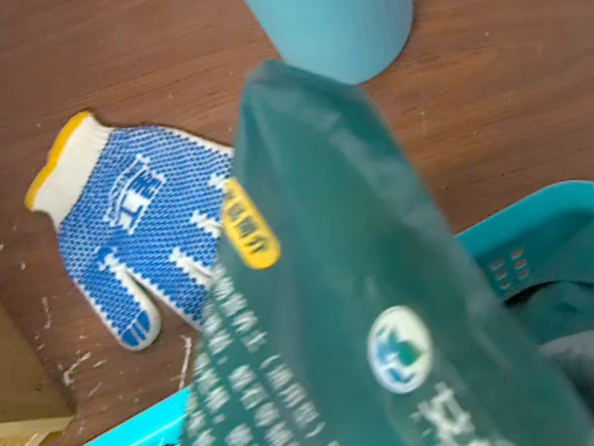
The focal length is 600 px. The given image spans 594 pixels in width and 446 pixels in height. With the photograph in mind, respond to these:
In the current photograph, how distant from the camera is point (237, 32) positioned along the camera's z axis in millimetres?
454

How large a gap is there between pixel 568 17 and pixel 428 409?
12.98 inches

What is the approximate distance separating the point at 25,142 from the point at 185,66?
0.447 feet

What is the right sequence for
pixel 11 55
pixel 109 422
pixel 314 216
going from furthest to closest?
pixel 11 55 > pixel 109 422 > pixel 314 216

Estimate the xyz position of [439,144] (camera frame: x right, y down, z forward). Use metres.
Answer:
(0.095, -0.048, 0.378)

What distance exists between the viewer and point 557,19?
36.8 centimetres

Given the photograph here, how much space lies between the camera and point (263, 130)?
6.27 inches

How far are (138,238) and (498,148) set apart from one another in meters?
0.251

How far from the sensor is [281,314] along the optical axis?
150mm

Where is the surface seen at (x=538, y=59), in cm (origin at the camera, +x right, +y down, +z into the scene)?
(15.9, -10.0, 36.6)

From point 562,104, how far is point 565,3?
68mm

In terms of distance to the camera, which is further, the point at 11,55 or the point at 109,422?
the point at 11,55

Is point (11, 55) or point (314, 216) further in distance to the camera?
point (11, 55)

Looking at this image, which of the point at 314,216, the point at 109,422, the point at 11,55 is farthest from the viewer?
the point at 11,55

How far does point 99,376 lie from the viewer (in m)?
0.432

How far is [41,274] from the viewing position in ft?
1.530

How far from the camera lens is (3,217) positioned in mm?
489

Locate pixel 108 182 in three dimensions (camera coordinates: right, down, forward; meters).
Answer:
(-0.129, -0.028, 0.459)

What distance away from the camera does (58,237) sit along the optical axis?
1.518ft

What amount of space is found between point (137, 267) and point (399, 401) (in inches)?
13.09

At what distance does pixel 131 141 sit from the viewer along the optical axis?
45.9cm

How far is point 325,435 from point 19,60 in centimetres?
47.1
